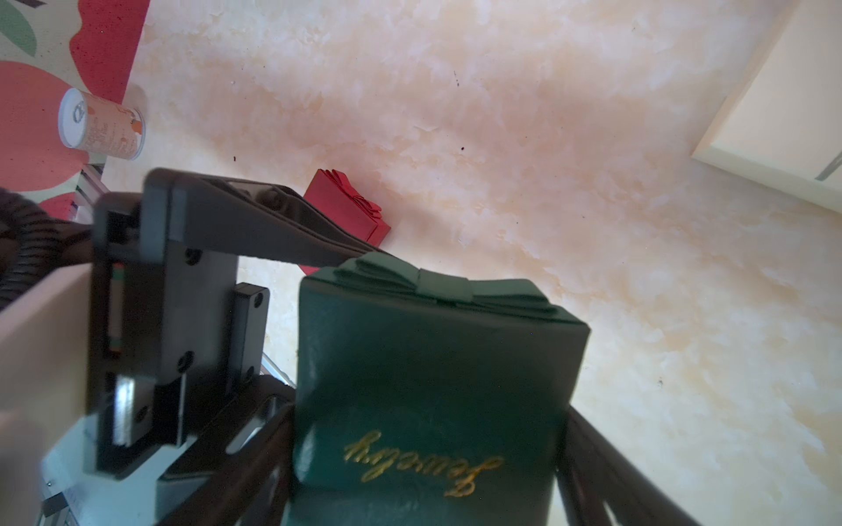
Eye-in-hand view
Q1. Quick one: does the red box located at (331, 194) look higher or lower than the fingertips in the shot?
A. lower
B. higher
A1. B.

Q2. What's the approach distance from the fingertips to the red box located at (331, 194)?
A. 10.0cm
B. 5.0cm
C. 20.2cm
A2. C.

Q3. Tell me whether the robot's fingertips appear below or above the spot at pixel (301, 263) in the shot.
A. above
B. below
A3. B.

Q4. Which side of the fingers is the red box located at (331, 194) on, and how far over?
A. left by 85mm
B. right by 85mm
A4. A.

